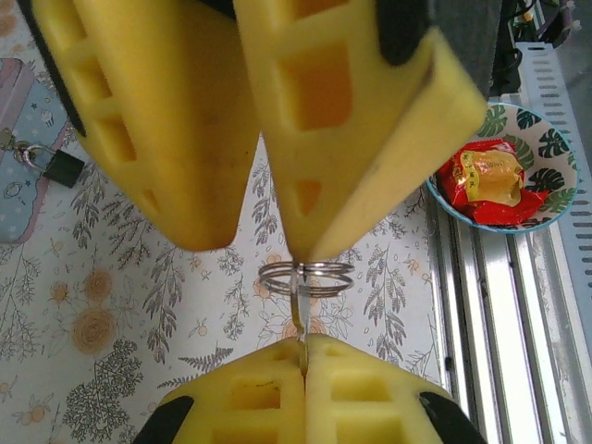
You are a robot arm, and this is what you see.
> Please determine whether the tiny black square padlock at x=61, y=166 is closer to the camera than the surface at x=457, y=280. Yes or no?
no
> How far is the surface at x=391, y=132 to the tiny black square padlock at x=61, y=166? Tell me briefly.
Just about 42.0 centimetres.
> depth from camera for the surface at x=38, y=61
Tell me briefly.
About 45.5 centimetres from the camera.
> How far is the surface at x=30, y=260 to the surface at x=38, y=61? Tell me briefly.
approx 26.9 centimetres
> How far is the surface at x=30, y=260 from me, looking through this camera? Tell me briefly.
36.1 centimetres, roughly.
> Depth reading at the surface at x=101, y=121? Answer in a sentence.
I'd say 7.4 centimetres.
